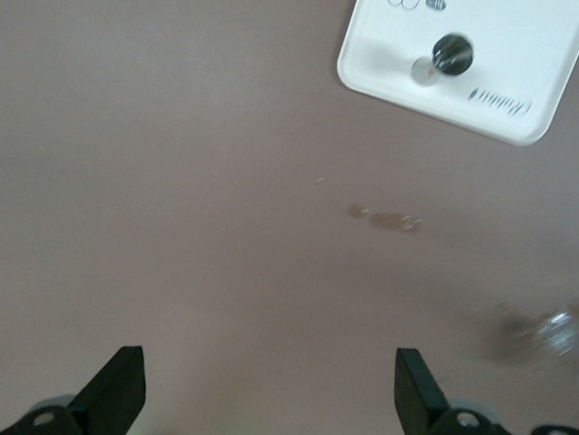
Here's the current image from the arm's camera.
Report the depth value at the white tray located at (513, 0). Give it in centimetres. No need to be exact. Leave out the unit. 56
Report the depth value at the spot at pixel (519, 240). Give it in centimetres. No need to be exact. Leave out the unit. 63
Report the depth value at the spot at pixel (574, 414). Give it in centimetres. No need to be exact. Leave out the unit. 68
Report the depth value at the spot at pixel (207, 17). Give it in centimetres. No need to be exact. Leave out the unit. 58
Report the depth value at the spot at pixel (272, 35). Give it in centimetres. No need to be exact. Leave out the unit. 58
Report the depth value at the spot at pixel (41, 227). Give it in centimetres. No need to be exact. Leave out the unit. 65
